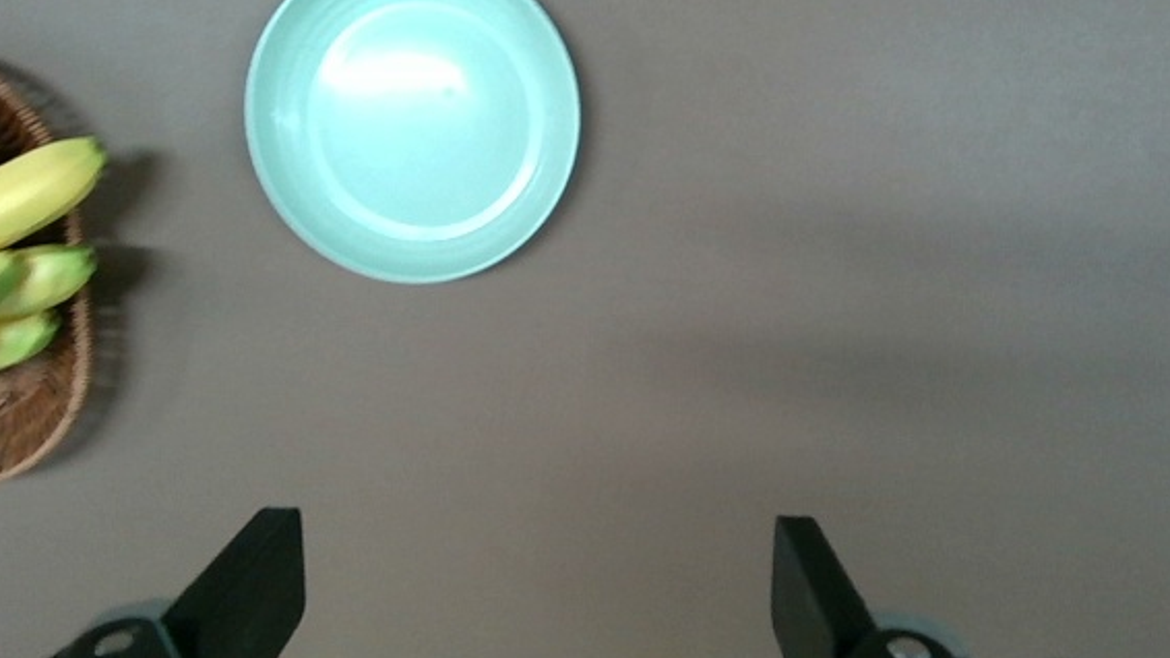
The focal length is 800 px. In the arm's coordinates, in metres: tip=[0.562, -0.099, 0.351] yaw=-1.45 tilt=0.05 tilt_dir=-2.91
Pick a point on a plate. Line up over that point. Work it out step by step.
Plate: at (410, 112)
Going straight down, the gripper lands at: (571, 279)
Gap right in the image ≈ -0.097 m
Gap up in the image ≈ 0.107 m
Image right, in the arm's axes = (cos(yaw), sin(yaw)) = (cos(-1.45), sin(-1.45)) = (0.121, -0.993)
Image up, in the arm's axes = (-sin(yaw), cos(yaw)) = (0.993, 0.121)
Move = gap right × image right + gap up × image up = -0.097 × (0.121, -0.993) + 0.107 × (0.993, 0.121) = (0.095, 0.109) m
Target = tip + move = (0.562, -0.099) + (0.095, 0.109) = (0.657, 0.010) m
Distance to move = √(0.095² + 0.109²) = 0.145 m
Already lined up (within 0.02 m)? 0.145 ≥ 0.02, so no
